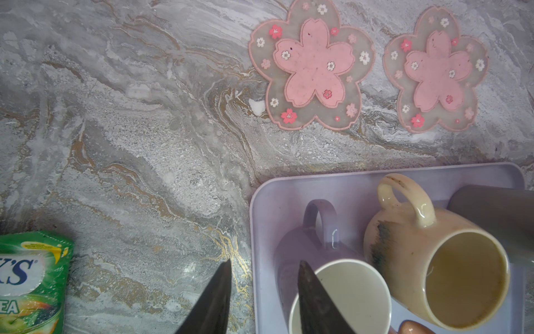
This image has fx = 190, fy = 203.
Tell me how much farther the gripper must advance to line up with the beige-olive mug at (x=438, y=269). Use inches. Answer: 2.7 inches
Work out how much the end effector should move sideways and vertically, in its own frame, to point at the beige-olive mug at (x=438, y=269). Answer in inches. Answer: right 7.4 inches; down 3.8 inches
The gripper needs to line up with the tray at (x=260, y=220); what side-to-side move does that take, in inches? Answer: left 0.1 inches
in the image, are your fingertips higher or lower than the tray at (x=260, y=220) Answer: lower
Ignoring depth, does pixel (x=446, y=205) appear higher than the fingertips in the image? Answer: yes
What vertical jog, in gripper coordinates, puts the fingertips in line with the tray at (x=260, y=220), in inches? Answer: down 2.7 inches
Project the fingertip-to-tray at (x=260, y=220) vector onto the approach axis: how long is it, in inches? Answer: 4.3 inches
